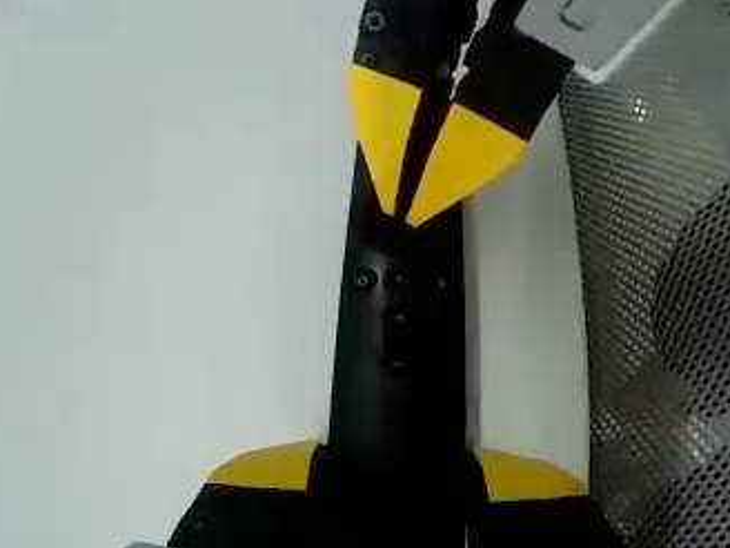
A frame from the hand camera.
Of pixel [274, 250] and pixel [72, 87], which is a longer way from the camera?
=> pixel [72, 87]
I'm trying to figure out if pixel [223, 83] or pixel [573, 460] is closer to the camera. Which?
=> pixel [573, 460]
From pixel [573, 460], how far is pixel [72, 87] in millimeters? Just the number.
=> 287
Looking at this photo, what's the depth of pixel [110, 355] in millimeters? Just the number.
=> 145
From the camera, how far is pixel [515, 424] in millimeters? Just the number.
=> 130
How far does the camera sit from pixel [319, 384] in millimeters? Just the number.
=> 140
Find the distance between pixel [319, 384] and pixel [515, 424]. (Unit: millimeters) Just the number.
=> 59
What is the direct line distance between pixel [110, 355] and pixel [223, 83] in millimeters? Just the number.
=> 130
